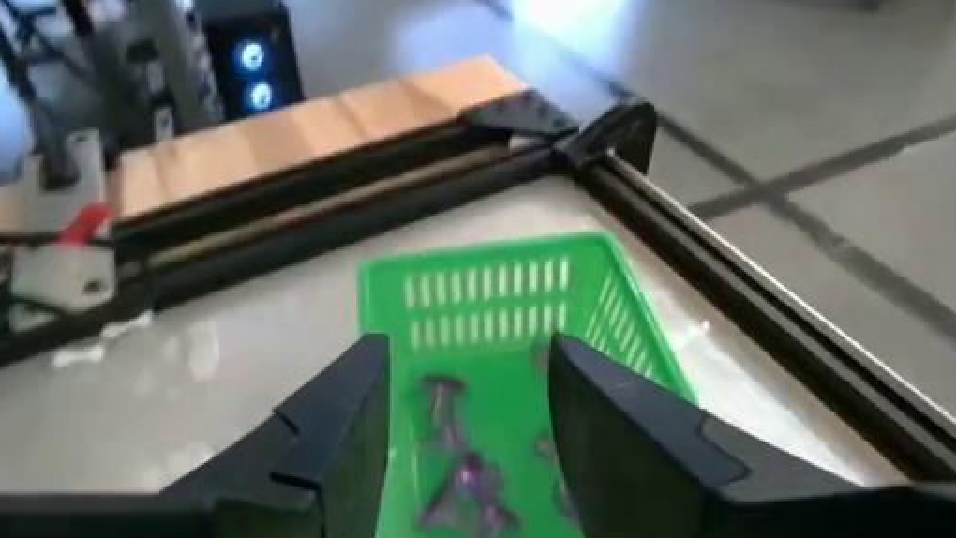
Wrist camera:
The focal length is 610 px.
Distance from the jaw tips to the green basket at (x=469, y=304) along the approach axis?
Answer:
16.1 centimeters
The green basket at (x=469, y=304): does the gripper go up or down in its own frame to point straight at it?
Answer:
Down
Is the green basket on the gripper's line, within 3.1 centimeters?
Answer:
No
